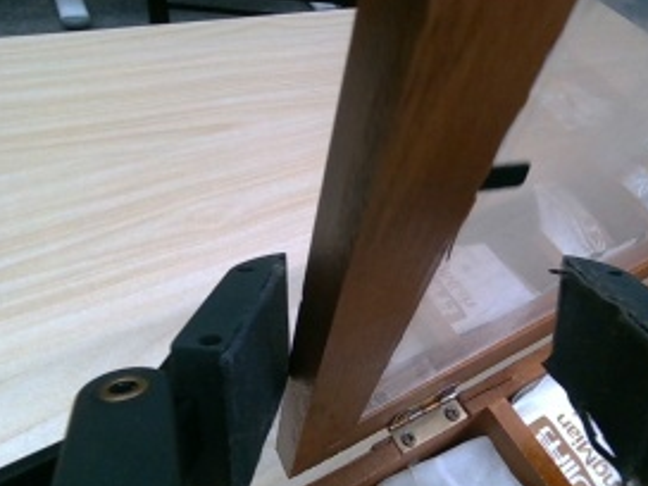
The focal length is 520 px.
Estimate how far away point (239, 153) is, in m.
0.279
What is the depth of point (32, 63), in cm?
28.8
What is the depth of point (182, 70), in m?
0.315
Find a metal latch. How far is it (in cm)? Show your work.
Location: (427, 418)
Edge pixels: (393, 439), (458, 403)
Apparent size = √((458 - 393)² + (439 - 403)²) = 74 px
Real size ≈ 2.3 cm
Distance = focal length · real size / apparent size = 520 · 2.3 / 74 = 16.2 cm
